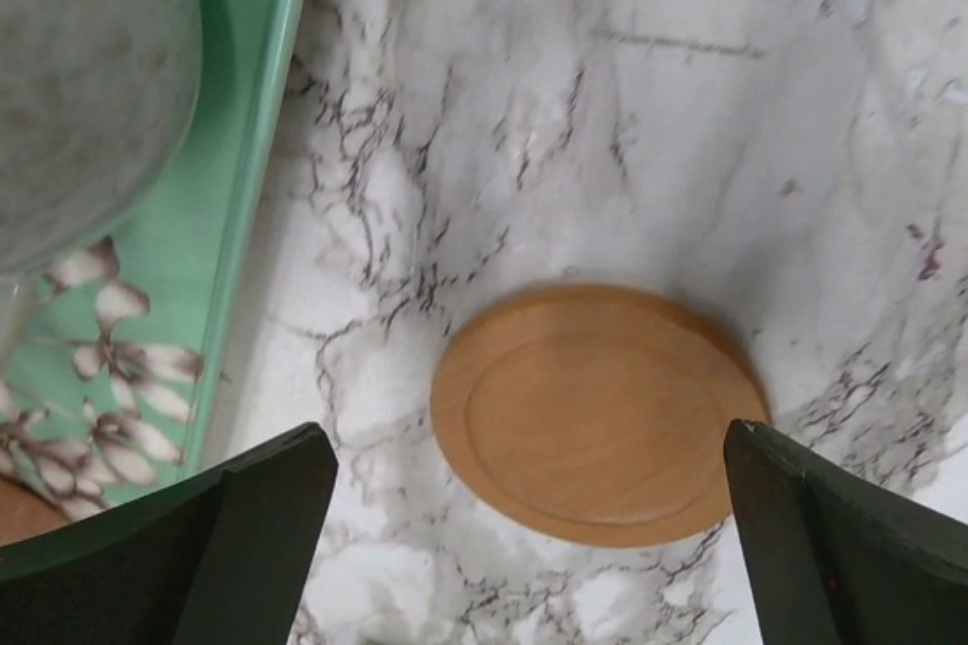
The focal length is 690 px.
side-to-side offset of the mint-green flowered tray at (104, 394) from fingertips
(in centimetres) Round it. Left: 13 centimetres
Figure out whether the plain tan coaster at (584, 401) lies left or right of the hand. Right
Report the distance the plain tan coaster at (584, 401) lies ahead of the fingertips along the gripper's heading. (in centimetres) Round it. Around 2 centimetres
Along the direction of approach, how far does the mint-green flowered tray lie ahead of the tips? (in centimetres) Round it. Around 4 centimetres
